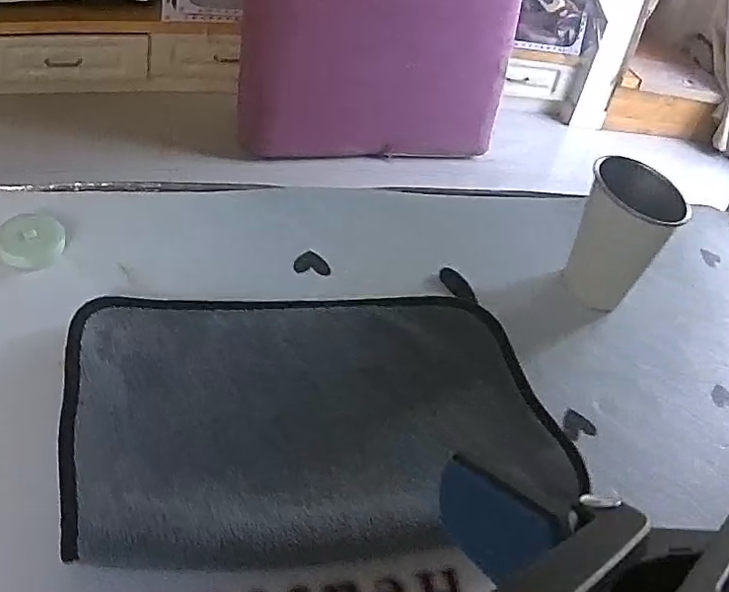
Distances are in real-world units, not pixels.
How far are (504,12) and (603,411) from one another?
5.341 ft

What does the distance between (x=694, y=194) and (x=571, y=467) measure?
231.5 cm

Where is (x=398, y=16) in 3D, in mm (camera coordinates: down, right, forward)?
(-700, 107, 1776)

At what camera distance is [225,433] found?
1.310 ft

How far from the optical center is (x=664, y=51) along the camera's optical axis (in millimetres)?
2776

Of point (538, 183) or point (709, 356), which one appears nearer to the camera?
point (709, 356)

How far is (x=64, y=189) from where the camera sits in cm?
53.6

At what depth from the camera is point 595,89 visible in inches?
95.55

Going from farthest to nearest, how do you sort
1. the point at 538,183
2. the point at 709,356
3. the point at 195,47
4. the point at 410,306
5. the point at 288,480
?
the point at 538,183 > the point at 195,47 > the point at 709,356 > the point at 410,306 > the point at 288,480

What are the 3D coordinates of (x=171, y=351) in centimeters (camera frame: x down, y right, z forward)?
(3.4, -11.6, 43.1)

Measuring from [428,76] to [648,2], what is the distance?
96.8cm

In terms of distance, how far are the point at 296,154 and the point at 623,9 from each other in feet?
4.126

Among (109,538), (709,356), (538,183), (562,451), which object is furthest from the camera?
(538,183)

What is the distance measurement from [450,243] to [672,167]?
2.235 m

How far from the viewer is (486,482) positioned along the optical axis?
129mm

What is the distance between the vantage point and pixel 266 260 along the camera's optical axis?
1.733 feet

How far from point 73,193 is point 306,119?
138.8 cm

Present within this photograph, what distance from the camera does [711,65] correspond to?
2.729 m

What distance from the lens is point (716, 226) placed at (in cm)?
73.6

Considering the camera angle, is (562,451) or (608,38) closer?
(562,451)

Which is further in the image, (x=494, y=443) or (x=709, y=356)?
(x=709, y=356)

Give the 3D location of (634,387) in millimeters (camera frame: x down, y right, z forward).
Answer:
(67, 206, 527)

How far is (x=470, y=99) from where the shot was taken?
79.14 inches
